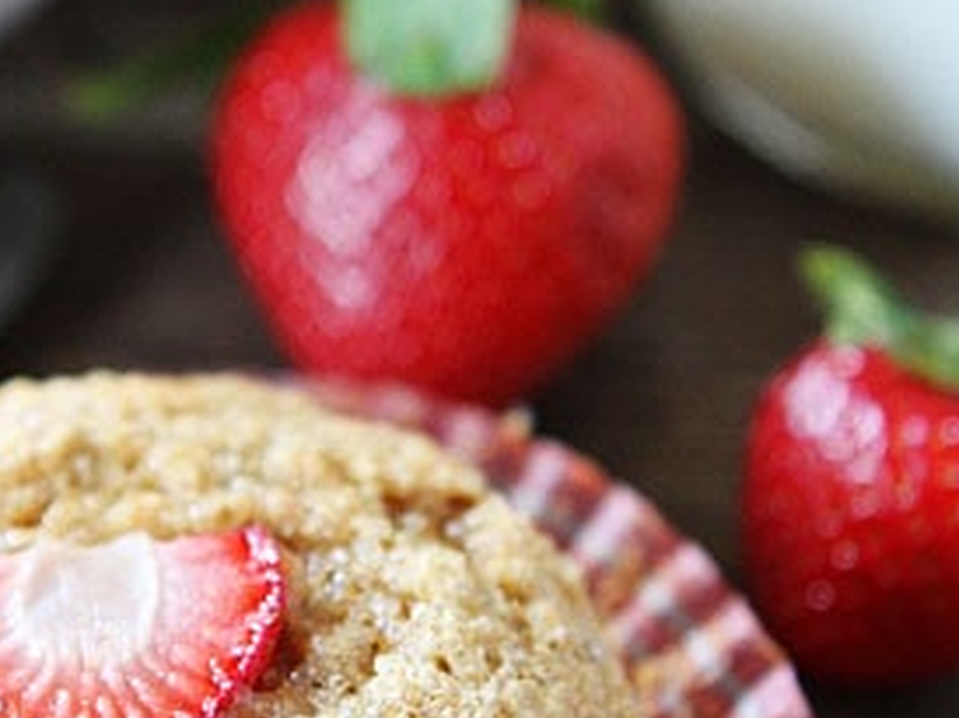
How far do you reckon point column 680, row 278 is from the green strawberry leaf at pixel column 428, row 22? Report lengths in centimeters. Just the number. 4
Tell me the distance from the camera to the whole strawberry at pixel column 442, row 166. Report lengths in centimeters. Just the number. 34
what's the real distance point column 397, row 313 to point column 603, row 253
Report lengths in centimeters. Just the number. 2
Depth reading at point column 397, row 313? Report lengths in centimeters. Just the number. 35
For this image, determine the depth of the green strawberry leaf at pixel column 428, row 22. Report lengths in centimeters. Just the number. 34
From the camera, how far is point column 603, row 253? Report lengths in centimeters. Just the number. 35
